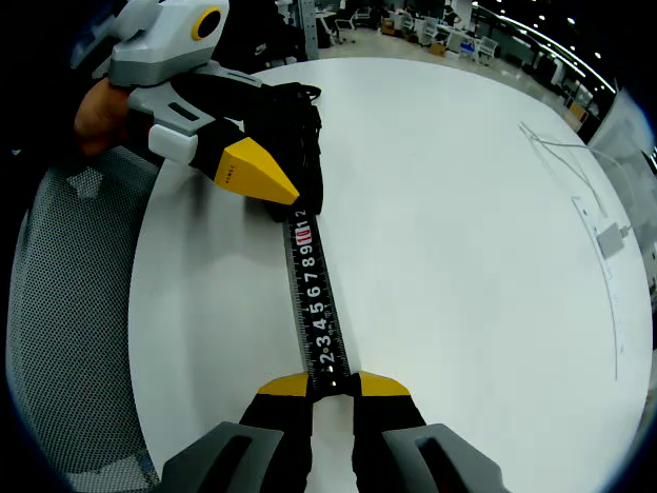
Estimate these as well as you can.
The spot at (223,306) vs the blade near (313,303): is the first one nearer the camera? No.
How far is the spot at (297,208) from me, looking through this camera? 0.153 meters.
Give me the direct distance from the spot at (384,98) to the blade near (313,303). 0.277 meters.
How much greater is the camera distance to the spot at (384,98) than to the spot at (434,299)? 0.114 meters.
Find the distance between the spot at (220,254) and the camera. 0.157 meters.
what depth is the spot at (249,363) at 0.121 meters.
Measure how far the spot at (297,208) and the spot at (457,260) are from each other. 0.121 meters.
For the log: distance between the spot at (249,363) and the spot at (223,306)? 0.044 meters.
